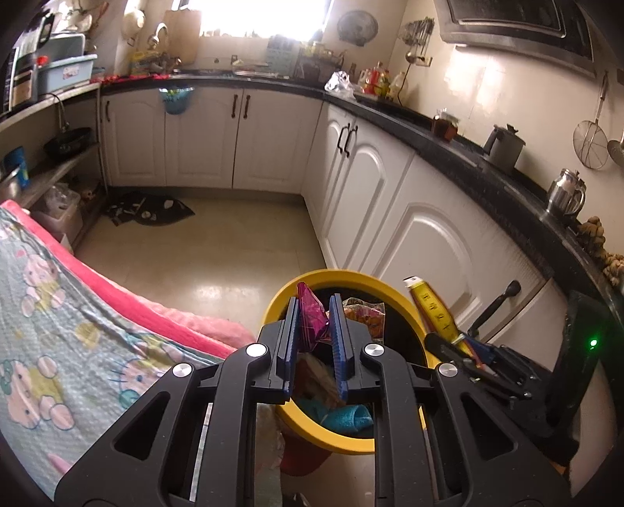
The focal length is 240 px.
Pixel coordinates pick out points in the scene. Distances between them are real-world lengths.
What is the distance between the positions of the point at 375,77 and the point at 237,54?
0.94 meters

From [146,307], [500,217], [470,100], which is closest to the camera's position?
[146,307]

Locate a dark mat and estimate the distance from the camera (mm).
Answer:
(152,208), 1141 mm

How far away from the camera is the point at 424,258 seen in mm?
453

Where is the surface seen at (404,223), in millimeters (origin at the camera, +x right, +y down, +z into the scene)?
(213, -58, 525)

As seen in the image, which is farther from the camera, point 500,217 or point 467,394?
point 500,217

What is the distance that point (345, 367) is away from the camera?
0.07m

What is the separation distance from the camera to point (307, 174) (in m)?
1.31

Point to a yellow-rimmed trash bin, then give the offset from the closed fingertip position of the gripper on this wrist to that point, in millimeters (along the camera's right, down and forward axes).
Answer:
(351,279), offset (62, 14, 242)

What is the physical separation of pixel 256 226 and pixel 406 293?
0.96m

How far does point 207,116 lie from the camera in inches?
39.56

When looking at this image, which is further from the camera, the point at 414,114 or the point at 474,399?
the point at 414,114

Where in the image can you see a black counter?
[468, 155]

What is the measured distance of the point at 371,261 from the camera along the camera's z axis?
66.0cm

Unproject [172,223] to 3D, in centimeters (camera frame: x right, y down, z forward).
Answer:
(-74.5, -13.2, 112.7)

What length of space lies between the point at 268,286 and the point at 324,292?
0.67m

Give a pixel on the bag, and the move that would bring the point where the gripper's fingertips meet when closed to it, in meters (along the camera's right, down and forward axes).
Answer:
(433, 307), offset (0.109, 0.018, 0.061)

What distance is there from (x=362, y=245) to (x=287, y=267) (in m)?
0.48

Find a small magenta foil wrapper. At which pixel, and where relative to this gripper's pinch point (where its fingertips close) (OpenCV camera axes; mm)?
(309, 318), offset (-1, -1, -17)

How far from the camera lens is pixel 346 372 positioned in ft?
0.23

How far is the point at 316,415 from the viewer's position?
33.9 centimetres

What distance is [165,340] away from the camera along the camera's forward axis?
0.597 feet

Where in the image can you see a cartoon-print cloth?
(58,332)
